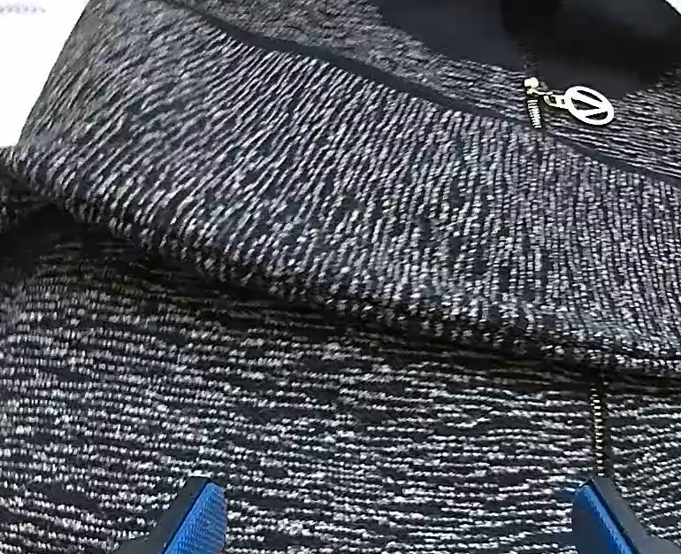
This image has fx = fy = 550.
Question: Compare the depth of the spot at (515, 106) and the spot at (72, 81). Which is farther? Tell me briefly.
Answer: the spot at (515, 106)

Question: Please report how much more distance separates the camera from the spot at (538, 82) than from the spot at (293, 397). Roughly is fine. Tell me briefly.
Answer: Roughly 12 cm.

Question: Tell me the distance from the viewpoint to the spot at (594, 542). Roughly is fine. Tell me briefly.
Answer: The camera is 8 cm from the spot at (594, 542).

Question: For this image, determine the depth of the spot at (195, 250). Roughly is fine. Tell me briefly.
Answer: I'd say 15 cm.

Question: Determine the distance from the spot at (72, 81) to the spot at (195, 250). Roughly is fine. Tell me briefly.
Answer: Estimated: 11 cm.

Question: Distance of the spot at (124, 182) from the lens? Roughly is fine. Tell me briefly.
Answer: Close to 16 cm.

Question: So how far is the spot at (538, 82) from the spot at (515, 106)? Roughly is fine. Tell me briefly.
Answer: The distance is about 3 cm.

